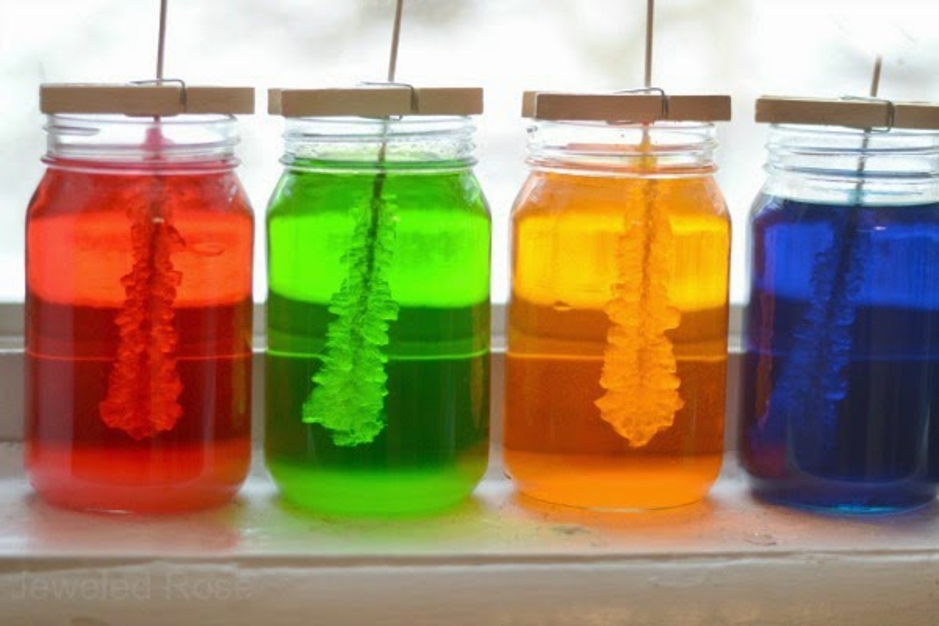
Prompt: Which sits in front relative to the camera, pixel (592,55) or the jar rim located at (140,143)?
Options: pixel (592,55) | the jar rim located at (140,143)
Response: the jar rim located at (140,143)

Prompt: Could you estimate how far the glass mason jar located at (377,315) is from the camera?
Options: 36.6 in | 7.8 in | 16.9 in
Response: 36.6 in

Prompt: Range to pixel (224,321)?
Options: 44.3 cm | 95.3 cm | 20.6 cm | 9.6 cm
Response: 95.3 cm

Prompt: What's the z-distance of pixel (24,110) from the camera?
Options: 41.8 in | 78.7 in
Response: 41.8 in

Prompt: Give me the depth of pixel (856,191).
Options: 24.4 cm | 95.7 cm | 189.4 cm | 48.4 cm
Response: 95.7 cm

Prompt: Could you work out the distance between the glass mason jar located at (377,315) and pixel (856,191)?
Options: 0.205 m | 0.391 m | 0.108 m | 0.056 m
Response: 0.205 m

